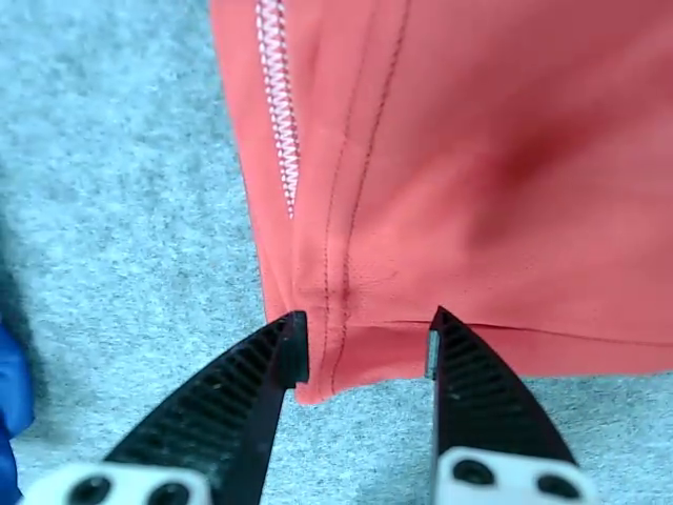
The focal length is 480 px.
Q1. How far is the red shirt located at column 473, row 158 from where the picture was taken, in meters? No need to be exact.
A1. 0.13m.

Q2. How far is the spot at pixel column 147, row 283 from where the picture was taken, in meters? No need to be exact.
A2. 0.17m.

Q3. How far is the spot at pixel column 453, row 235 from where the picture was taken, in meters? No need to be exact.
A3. 0.15m.

